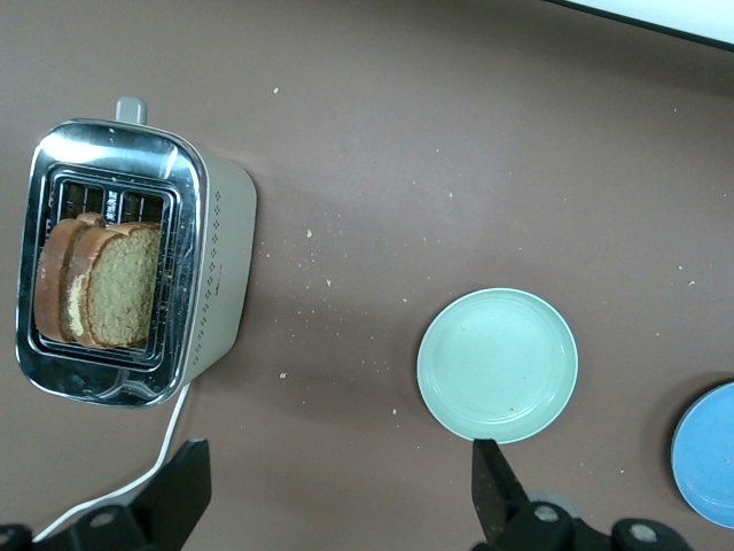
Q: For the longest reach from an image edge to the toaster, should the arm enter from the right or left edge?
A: right
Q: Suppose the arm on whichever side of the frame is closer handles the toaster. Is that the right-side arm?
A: no
